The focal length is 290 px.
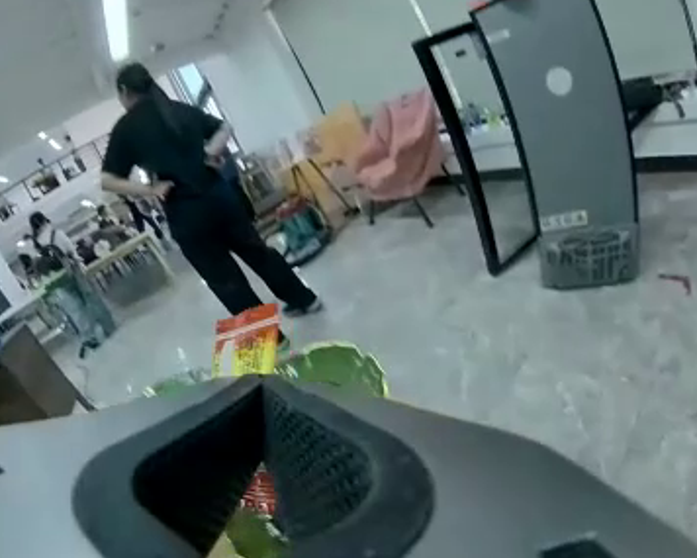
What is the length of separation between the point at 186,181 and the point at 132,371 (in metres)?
1.618

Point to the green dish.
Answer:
[341,365]

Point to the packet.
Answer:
(249, 341)

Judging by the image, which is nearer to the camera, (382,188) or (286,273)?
(286,273)

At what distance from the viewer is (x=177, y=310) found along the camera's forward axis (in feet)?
8.303

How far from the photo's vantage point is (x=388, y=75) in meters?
2.515

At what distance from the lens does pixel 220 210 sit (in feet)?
4.030

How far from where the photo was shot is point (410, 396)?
1.098 m

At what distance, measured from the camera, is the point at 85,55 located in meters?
1.733

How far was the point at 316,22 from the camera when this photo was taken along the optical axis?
2454 millimetres

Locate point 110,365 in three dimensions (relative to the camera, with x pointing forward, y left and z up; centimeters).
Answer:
(196.6, 192.3, -82.1)

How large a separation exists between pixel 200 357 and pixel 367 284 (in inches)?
45.03

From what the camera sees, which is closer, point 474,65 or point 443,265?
point 474,65

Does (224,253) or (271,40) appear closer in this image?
(224,253)

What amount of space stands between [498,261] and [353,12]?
2.575 m

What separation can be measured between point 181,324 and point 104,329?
4.096 ft

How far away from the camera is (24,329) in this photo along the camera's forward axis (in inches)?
40.44

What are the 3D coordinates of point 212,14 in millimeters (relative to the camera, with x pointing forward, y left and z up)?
(2546, 1523, 3334)

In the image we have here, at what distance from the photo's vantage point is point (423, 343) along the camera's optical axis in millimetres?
1293
